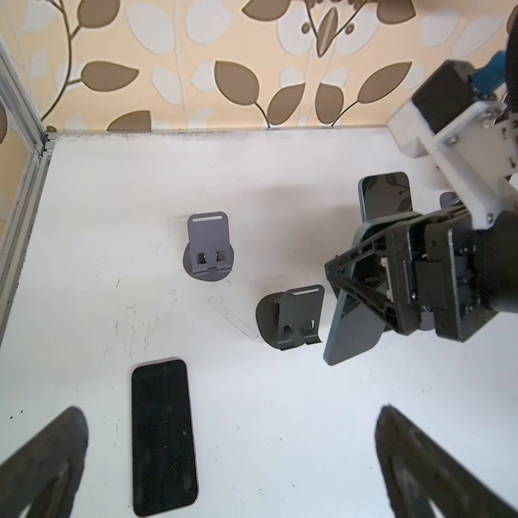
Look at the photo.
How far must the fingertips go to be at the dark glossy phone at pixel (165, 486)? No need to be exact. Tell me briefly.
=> Something like 12in.
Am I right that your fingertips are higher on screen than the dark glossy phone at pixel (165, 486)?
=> Yes.
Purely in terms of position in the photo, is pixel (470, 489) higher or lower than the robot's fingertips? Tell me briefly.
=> In the photo, pixel (470, 489) appears lower than the robot's fingertips.
